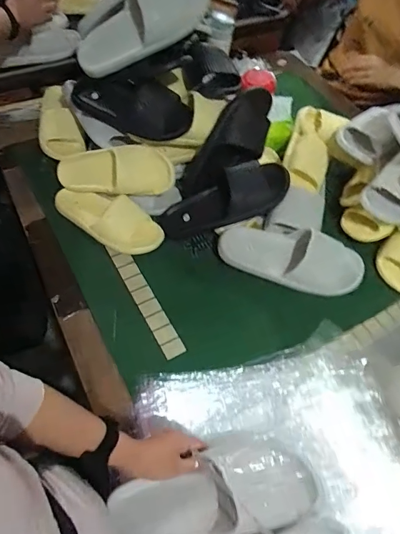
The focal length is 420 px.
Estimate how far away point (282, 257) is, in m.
0.79
